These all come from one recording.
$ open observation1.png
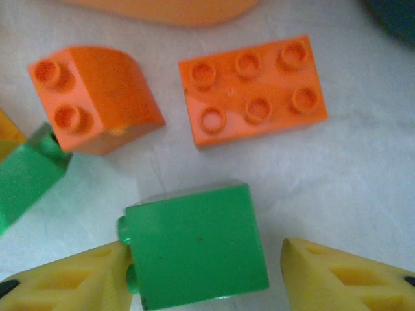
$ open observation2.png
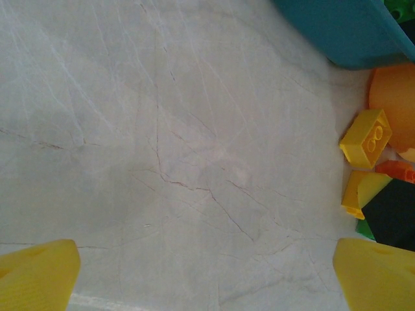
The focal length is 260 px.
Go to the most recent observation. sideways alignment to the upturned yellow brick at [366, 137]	0.147 m to the right
